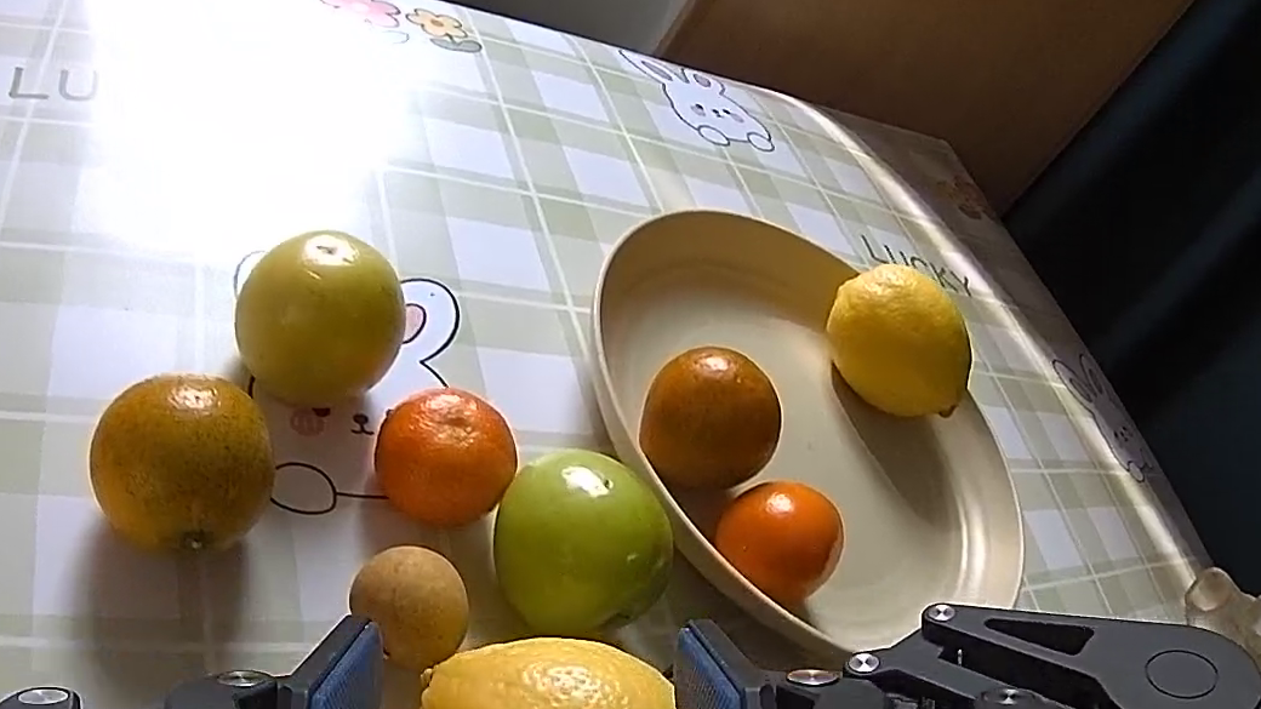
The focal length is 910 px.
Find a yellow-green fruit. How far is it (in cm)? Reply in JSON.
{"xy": [895, 330], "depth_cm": 32.0}
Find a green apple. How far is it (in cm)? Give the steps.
Pixel: (578, 532)
Edge pixels: (551, 455), (607, 623)
Span in the image = √((607 − 551)² + (623 − 455)²) = 177 px
True span ≈ 4.3 cm
Distance = focal length × true span ÷ span in the image = 910 × 4.3 ÷ 177 = 22.1 cm
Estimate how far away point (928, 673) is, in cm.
16.9
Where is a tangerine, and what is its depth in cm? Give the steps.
Pixel: (444, 450)
Edge pixels: (394, 406), (493, 506)
Span in the image = √((493 − 394)² + (506 − 406)²) = 141 px
True span ≈ 3.5 cm
Distance = focal length × true span ÷ span in the image = 910 × 3.5 ÷ 141 = 22.6 cm
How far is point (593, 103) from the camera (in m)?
0.42
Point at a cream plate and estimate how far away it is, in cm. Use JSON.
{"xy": [929, 504], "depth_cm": 32.9}
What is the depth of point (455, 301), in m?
0.29
